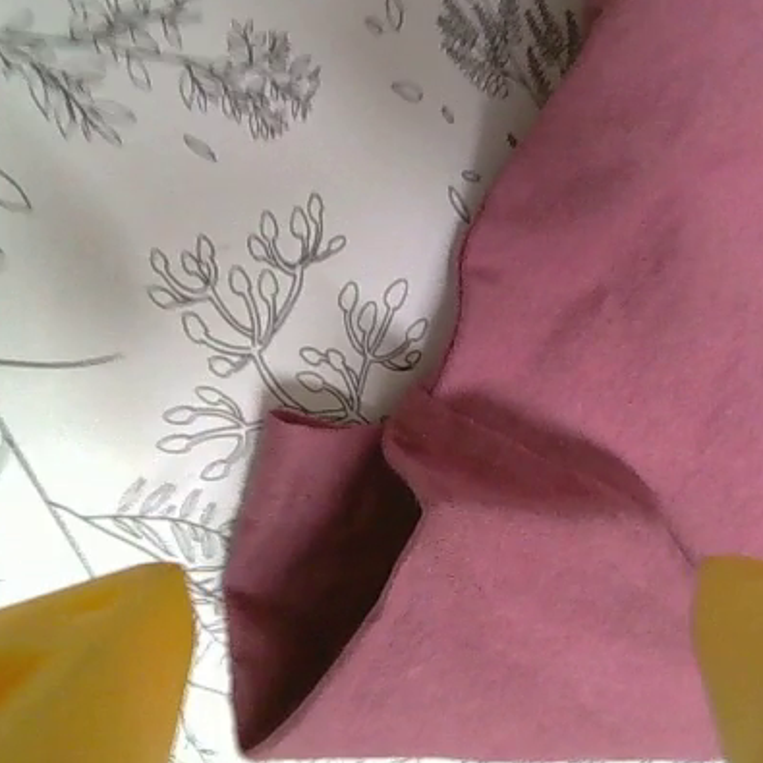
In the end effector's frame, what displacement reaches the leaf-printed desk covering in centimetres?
4.6 centimeters to the left, then 4.6 centimeters up, then 5.6 centimeters forward

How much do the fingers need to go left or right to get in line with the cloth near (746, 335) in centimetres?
7.6 centimeters to the right

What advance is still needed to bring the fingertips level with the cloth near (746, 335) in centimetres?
9.5 centimeters

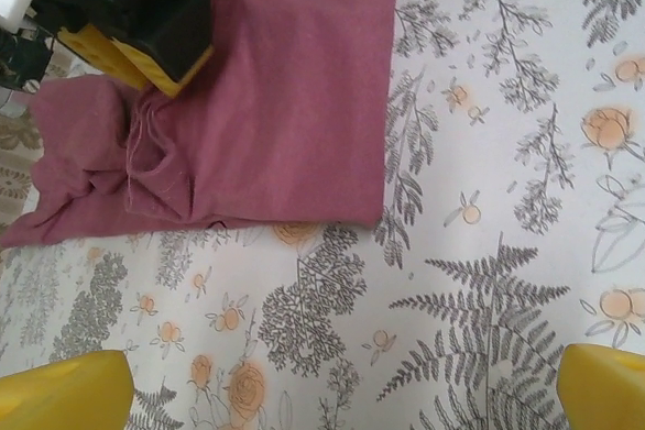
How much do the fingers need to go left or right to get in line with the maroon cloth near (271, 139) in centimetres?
4.2 centimeters to the left

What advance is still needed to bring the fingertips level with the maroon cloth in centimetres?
19.1 centimeters

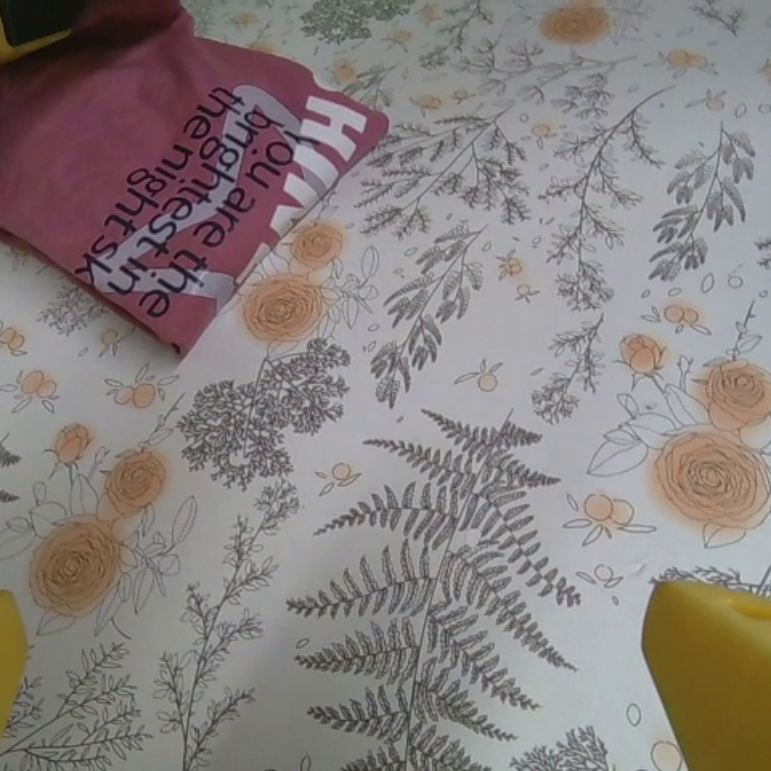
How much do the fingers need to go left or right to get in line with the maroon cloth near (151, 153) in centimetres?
9.1 centimeters to the left

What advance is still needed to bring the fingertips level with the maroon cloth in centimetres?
27.8 centimeters

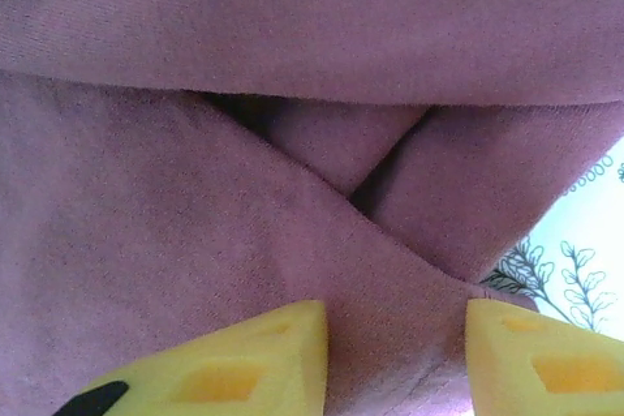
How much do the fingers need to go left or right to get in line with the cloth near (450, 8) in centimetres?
0.8 centimeters to the right

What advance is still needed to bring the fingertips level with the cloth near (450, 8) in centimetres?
0.9 centimeters

